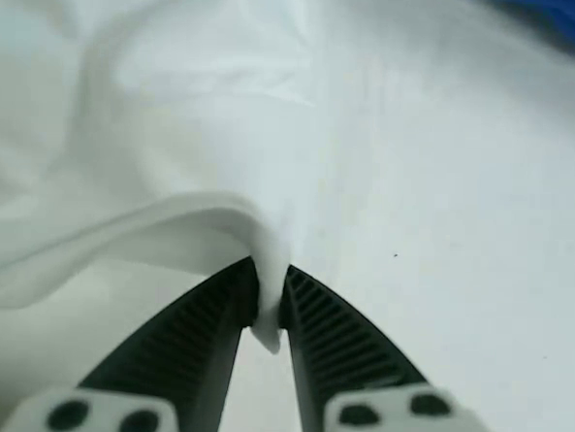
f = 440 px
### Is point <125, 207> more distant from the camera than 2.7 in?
Yes

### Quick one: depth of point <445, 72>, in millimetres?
Point <445, 72> sits about 163 mm away.

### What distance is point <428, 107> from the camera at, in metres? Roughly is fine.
Point <428, 107> sits about 0.16 m away.

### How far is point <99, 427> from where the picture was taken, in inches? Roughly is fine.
It's about 3 in away.

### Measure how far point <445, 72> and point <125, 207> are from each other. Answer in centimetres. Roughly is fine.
About 13 cm apart.

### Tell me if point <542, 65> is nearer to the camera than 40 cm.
Yes

